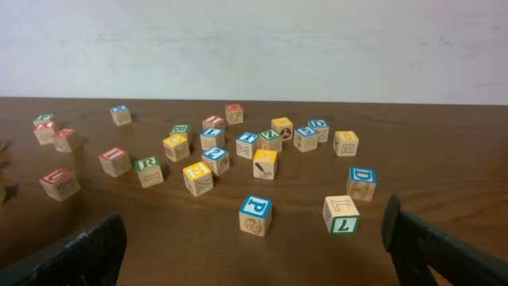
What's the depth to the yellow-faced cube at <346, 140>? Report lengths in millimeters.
It's roughly 408 millimeters from the lens.
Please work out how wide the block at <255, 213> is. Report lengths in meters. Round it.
I'd estimate 0.04 meters.
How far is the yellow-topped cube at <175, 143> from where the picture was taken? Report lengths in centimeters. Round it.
The depth is 41 centimeters.
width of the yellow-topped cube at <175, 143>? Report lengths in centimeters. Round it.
It measures about 4 centimeters.
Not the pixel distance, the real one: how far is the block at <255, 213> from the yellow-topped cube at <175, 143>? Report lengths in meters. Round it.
The distance is about 0.19 meters.
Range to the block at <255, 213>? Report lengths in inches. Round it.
Looks like 11 inches.
